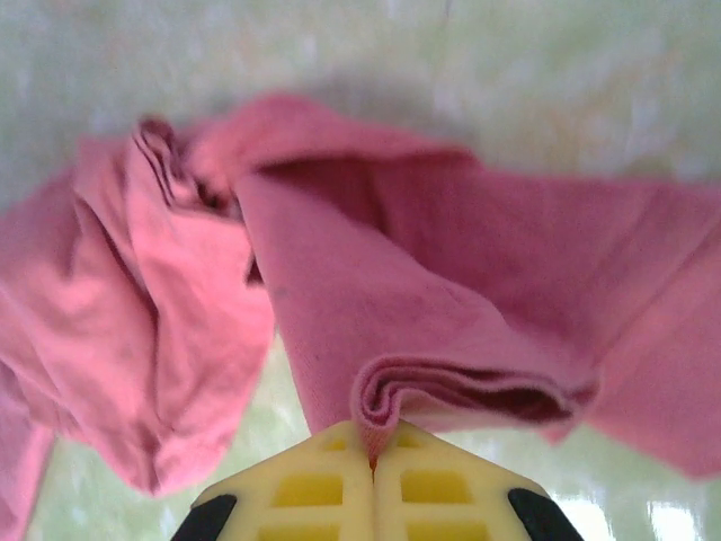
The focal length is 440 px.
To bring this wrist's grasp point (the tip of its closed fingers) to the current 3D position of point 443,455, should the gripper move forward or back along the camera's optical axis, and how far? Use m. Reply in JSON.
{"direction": "back", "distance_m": 0.019}

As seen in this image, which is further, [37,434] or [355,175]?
[37,434]

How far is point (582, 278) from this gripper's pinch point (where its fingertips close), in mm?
151

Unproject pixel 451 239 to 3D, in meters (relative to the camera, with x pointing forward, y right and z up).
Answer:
(0.224, 0.045, 0.016)

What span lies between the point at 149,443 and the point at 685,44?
1.166ft

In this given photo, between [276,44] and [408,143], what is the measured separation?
122 millimetres

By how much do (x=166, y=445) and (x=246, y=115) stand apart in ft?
0.643

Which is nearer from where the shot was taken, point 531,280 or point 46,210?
point 531,280

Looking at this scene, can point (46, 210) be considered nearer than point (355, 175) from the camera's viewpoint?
No

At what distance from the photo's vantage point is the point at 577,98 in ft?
0.697

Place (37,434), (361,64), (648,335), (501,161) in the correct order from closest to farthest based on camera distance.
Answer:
(648,335), (501,161), (361,64), (37,434)

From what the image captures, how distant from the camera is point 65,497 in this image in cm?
31.3

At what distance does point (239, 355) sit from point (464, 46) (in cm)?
21.5

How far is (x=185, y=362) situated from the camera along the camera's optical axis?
260 millimetres

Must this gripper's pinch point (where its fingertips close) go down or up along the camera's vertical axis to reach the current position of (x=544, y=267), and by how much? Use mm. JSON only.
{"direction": "up", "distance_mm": 38}

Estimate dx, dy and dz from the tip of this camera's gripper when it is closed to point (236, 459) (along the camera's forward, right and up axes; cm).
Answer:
(17.3, -8.0, -7.8)

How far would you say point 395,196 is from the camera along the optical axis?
0.754 ft

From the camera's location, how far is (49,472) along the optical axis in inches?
12.64

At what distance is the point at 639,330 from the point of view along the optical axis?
0.193m

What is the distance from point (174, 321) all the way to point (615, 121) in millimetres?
261

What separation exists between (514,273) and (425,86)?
0.113 m

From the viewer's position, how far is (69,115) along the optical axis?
1.107 feet

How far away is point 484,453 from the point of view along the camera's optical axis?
0.218m

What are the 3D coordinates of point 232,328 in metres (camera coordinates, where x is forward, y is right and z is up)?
(0.261, -0.078, -0.034)

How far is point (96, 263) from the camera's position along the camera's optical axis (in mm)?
268

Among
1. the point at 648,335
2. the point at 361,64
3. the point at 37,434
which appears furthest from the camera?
the point at 37,434

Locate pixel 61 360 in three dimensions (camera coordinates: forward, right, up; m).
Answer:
(0.269, -0.188, -0.055)
